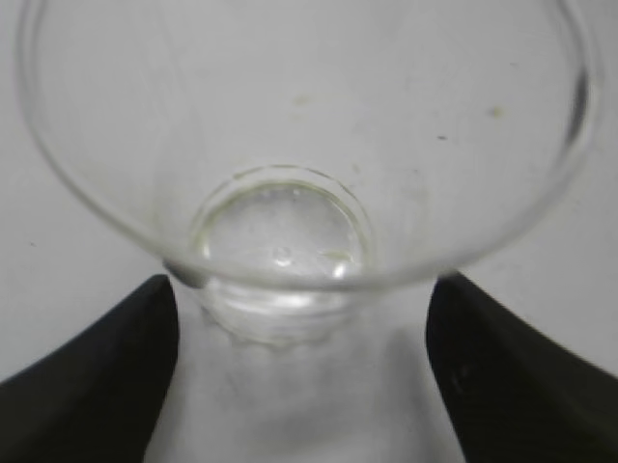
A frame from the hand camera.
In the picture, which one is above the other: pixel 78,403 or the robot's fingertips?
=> the robot's fingertips
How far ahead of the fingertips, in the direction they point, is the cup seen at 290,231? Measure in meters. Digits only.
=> 0.034
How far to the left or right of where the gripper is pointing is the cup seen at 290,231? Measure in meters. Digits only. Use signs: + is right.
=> -0.005
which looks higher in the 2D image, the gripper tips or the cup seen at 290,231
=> the cup seen at 290,231
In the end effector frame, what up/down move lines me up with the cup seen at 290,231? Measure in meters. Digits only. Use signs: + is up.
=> +0.006
